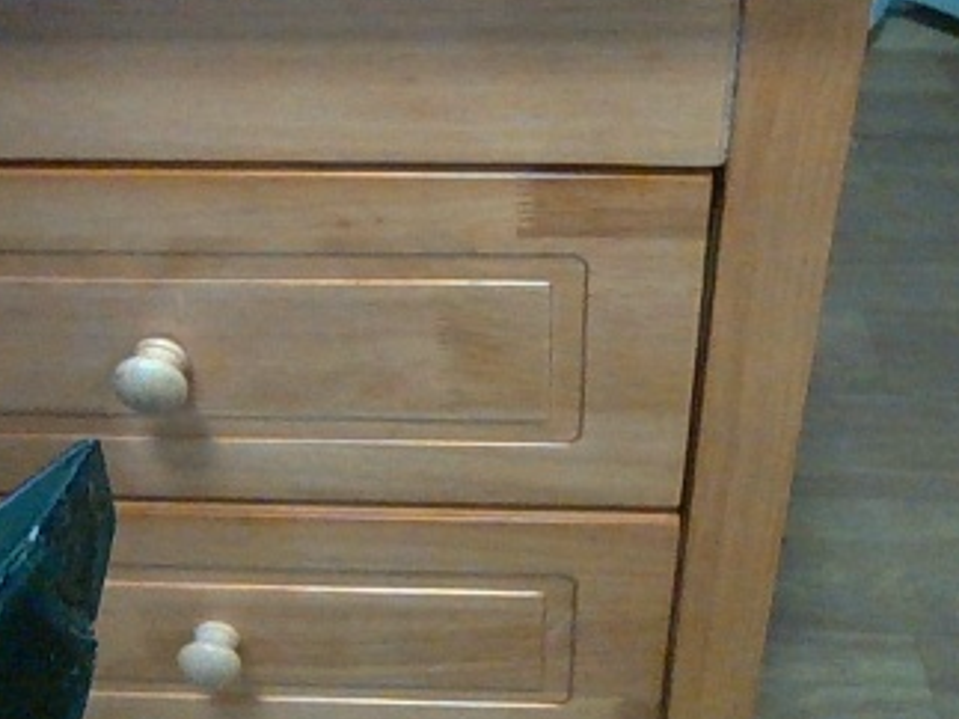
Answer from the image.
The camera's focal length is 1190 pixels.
Q1. Tell me how much farther the gripper must advance to line up with the round knob near <155, 372>.
A1. 247 mm

Q2. Left or right of the claw is the round knob near <155, 372>?
A2. left

